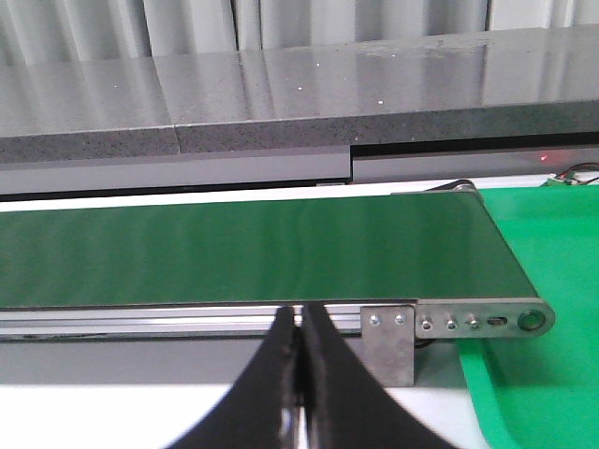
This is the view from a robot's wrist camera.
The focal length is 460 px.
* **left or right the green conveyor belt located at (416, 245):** right
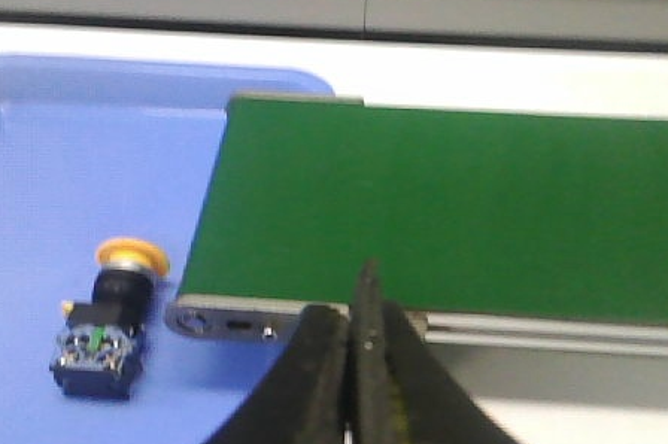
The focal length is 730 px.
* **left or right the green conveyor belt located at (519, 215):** right
